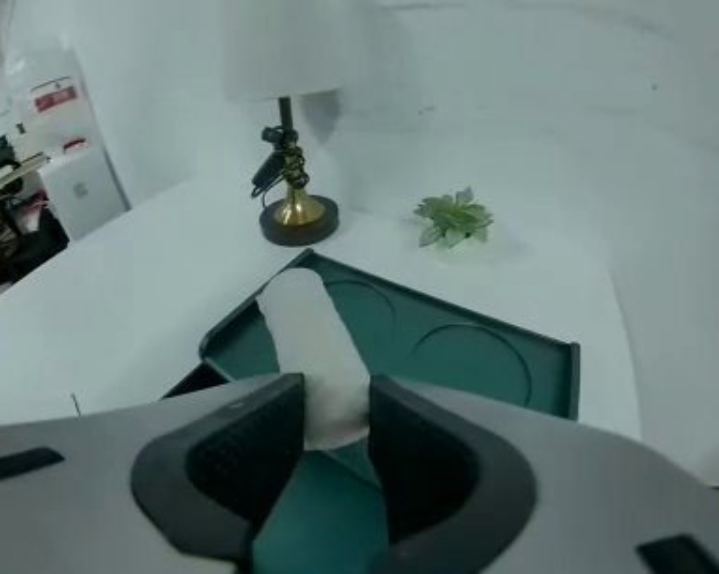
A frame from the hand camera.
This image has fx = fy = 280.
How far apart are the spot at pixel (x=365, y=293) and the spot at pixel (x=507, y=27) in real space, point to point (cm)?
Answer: It's about 34.9 centimeters.
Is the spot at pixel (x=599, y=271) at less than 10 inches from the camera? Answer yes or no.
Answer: No.
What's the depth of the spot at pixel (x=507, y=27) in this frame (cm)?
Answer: The spot at pixel (x=507, y=27) sits about 22.6 centimeters away.
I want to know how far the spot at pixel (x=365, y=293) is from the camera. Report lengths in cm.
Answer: Around 25.1 centimeters.
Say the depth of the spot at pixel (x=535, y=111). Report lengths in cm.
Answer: That's 27.8 centimeters.
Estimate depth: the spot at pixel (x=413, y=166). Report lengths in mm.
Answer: That's 396 millimeters.
